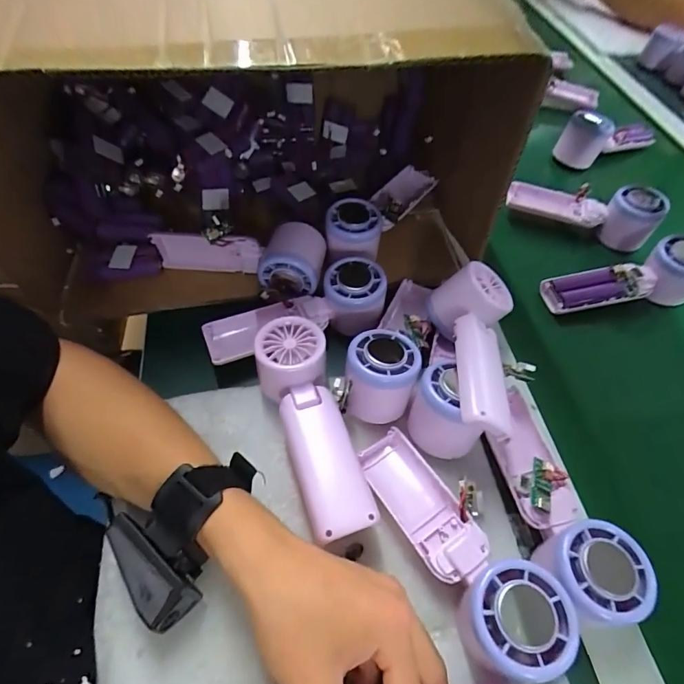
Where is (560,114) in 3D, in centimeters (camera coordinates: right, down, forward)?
(33.0, -34.3, 62.5)

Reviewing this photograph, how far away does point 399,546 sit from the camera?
29.4 cm

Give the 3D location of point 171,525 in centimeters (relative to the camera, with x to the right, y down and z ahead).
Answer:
(-10.3, 11.1, 25.6)

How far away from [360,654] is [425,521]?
0.326ft

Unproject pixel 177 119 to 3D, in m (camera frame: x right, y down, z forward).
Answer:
(-0.175, -0.236, 0.450)

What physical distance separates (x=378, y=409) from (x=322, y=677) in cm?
16.4

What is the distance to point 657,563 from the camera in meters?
0.69

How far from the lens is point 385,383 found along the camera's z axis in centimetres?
30.1

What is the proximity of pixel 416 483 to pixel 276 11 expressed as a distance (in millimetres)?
417

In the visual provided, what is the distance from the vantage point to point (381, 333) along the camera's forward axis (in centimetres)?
33.3

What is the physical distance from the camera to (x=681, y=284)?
16.41 inches

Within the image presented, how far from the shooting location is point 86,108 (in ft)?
1.40

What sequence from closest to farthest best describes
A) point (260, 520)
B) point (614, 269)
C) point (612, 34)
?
point (260, 520), point (614, 269), point (612, 34)

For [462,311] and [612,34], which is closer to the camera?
[462,311]

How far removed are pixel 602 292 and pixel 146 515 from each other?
0.45 meters

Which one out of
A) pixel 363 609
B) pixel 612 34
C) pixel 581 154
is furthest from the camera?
pixel 612 34

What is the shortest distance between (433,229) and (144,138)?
324 millimetres

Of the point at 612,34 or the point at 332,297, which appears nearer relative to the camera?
the point at 332,297

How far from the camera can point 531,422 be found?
32.8 cm

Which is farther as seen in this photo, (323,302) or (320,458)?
(323,302)

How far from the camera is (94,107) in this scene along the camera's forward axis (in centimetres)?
42.8

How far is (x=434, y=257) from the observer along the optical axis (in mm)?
509

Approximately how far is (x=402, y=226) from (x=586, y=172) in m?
0.31
